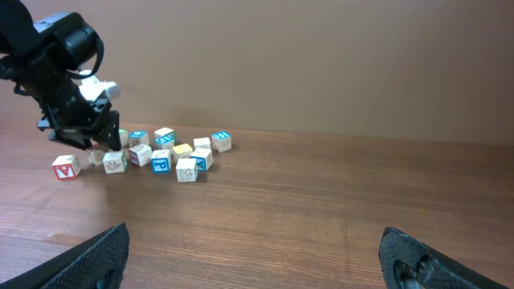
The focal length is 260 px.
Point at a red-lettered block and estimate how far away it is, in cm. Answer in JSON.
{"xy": [67, 165], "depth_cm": 43.9}
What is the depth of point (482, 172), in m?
0.467
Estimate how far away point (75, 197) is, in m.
0.400
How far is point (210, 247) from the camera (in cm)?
31.5
